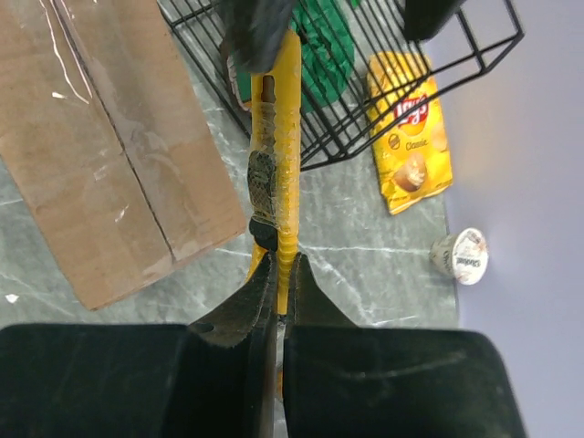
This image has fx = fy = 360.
The spot at pixel <430, 109> and the spot at pixel <557, 148>: which is further from the camera? -> The spot at pixel <430, 109>
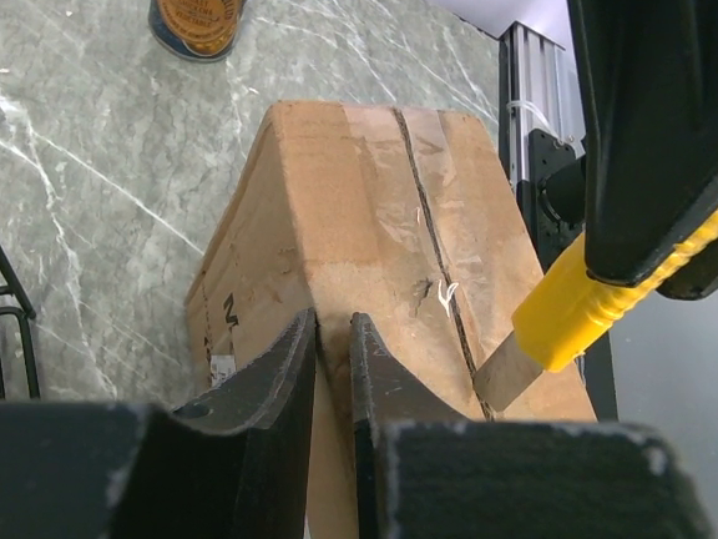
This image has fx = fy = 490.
The spot at pixel <170, 141> and the spot at pixel <439, 358>: which is further from the camera? -> The spot at pixel <170, 141>
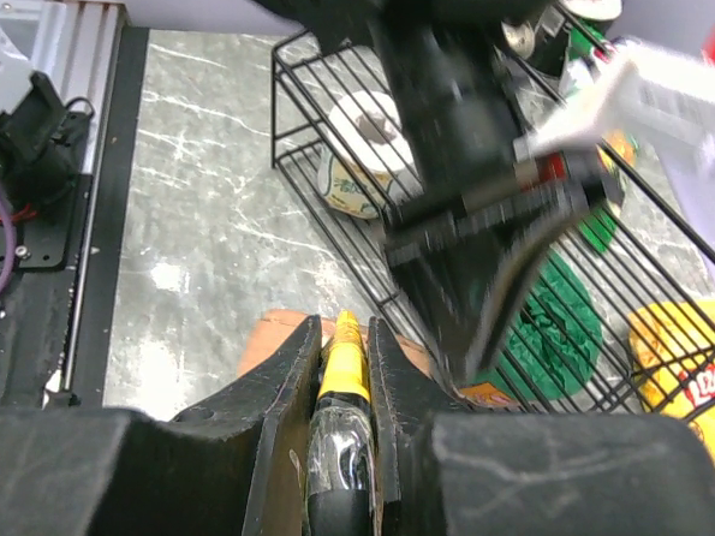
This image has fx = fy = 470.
The spot at pixel <374, 339> and the spot at pixel <23, 233>: which is further from the camera? -> The spot at pixel <23, 233>
